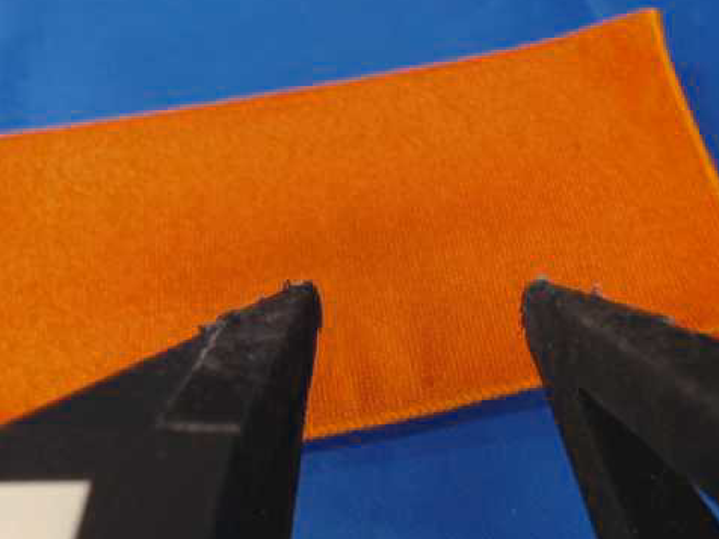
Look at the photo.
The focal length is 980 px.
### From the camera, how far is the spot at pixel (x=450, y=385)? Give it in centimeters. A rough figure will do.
32

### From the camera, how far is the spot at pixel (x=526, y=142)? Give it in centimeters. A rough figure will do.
37

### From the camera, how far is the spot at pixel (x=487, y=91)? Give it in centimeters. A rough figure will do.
39

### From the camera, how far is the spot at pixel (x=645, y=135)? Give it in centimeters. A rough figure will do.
37

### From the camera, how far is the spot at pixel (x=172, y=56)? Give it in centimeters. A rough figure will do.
42

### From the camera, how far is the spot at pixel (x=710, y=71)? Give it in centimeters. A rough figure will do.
40

